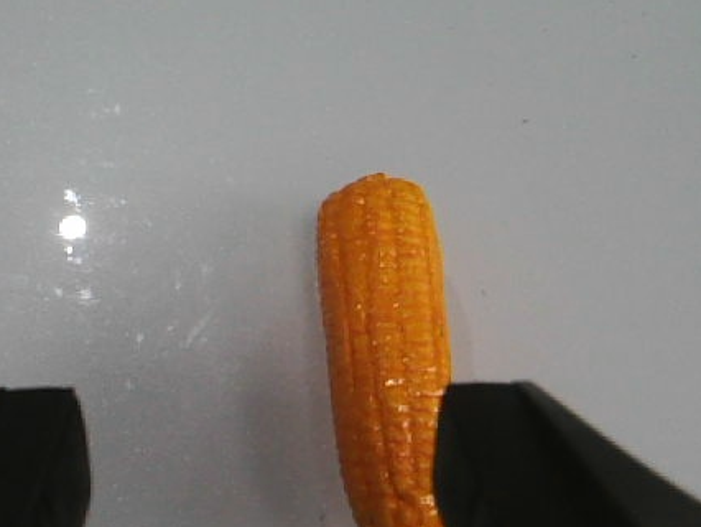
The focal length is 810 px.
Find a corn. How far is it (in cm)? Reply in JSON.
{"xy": [385, 345], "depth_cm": 26.3}
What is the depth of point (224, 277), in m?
0.325
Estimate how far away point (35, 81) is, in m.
0.378
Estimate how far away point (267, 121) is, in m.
0.360
